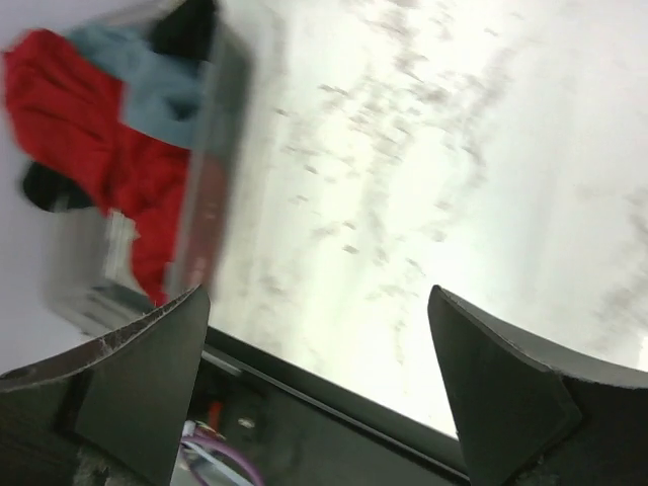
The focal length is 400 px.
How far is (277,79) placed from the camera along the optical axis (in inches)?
19.01

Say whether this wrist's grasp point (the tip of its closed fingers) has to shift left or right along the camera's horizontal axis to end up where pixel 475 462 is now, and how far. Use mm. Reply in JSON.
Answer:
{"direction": "right", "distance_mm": 44}

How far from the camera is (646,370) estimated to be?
0.277 metres

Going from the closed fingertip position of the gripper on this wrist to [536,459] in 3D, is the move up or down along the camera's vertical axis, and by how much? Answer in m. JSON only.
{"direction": "down", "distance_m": 0.021}

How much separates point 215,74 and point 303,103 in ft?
0.334

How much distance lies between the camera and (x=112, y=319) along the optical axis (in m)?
0.632

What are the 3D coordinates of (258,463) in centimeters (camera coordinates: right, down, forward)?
(-7.2, 25.0, 44.8)

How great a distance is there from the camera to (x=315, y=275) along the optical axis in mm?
432

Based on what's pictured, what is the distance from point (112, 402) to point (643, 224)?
34.5 centimetres

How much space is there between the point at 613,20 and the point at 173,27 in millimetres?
397

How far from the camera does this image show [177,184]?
427mm

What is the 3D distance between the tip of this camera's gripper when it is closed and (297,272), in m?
0.298

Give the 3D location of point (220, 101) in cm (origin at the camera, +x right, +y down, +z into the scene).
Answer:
(-11.7, -16.4, 45.4)

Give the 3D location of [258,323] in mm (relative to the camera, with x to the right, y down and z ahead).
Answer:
(-75, 94, 470)

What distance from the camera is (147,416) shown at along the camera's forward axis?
9.9 cm

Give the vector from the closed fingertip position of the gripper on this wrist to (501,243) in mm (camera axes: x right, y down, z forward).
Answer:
(154, -21, 185)

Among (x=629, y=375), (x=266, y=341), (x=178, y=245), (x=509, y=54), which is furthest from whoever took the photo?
(x=266, y=341)

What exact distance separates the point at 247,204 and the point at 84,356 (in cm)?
41.8

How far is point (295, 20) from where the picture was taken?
476 mm

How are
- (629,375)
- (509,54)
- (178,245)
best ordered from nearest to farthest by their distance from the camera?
(629,375)
(509,54)
(178,245)

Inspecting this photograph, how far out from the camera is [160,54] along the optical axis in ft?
1.375

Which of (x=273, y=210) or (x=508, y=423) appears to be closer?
(x=508, y=423)

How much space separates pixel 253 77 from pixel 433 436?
45.6 cm

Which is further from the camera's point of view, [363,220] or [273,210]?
[273,210]

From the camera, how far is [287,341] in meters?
0.446

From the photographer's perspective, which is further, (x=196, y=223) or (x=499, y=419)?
(x=196, y=223)

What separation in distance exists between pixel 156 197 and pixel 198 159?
0.243 feet
